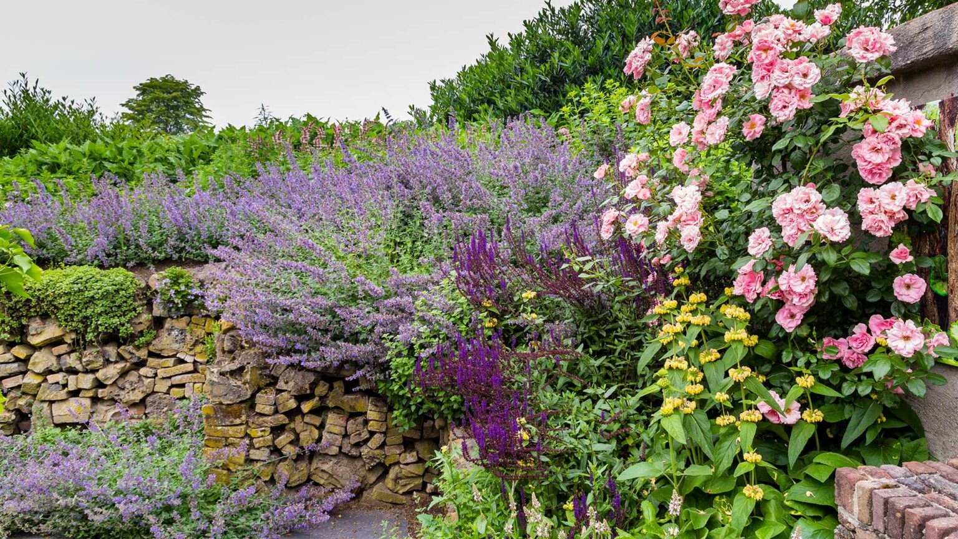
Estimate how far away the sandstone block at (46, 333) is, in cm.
503.9
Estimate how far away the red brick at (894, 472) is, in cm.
198.8
